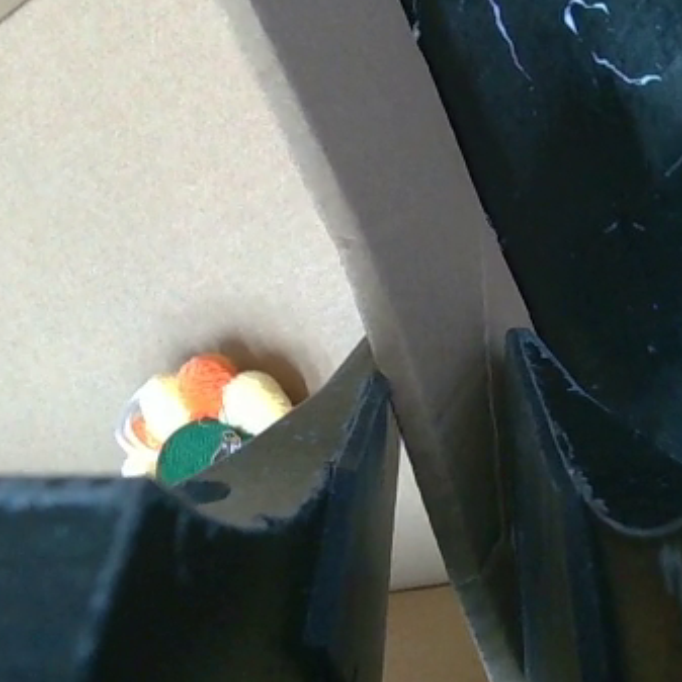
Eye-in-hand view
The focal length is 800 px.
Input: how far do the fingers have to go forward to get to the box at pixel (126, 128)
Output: 0.067 m
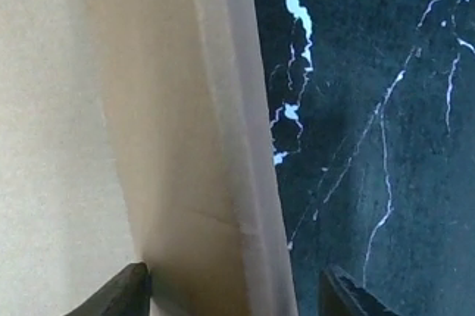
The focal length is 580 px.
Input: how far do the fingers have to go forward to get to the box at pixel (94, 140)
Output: 0.064 m
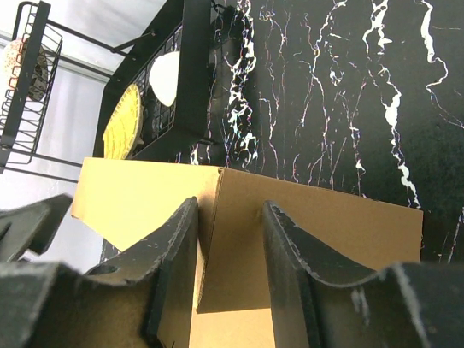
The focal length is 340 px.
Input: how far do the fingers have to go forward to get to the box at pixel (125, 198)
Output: 0.046 m
